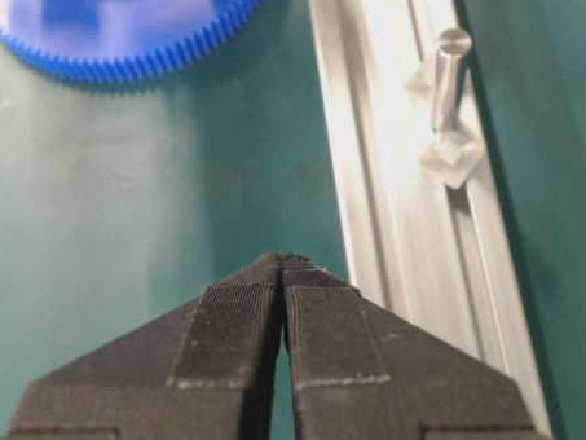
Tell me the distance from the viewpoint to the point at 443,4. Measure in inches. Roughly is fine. 14 inches.
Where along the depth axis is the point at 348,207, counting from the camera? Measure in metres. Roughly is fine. 0.33 metres.
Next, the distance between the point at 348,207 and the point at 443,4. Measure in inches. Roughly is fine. 4 inches.
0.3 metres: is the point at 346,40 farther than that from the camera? Yes.
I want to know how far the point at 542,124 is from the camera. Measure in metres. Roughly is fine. 0.35 metres.
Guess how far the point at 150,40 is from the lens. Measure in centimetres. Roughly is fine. 37 centimetres.
